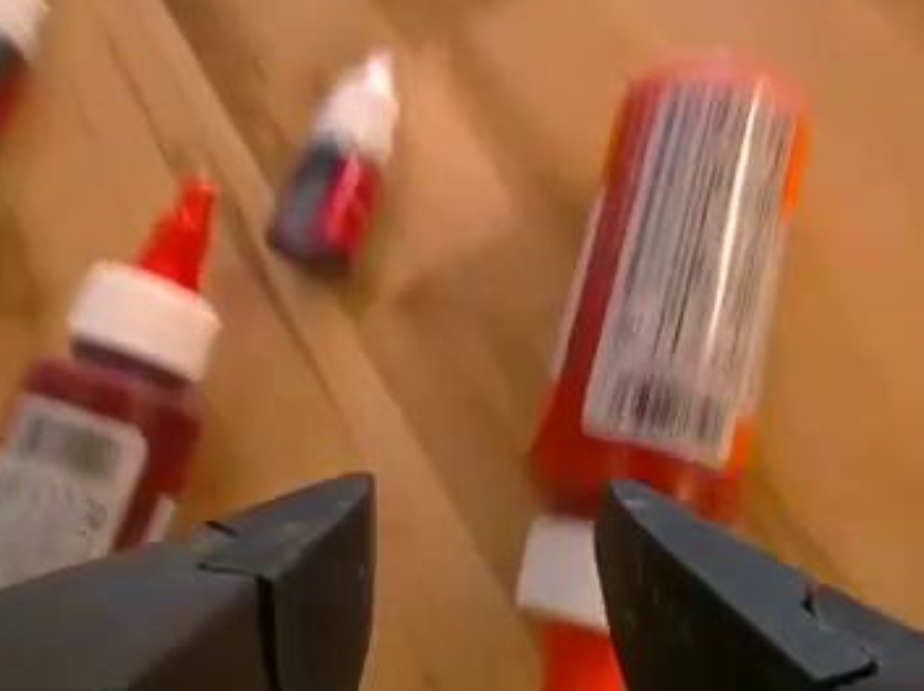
Prompt: Suppose the tiny vial near column 328, row 197 is dragged straight away from the red bottle near column 82, row 490. Which way does it move in the camera's view, left or right?
Response: Right.

Prompt: Treated as a south-up map, would the tiny vial near column 328, row 197 lie to the north of the red bottle near column 82, row 490?
Response: No.

Prompt: Were the photo printed and hung upside down on a wall, which of the tiny vial near column 328, row 197 or the red bottle near column 82, row 490 would be seen nearer the floor?
Response: The tiny vial.

Prompt: Is a rightward move in the image the correct choice for getting from the red bottle near column 82, row 490 to the tiny vial near column 328, row 197?
Response: Yes.

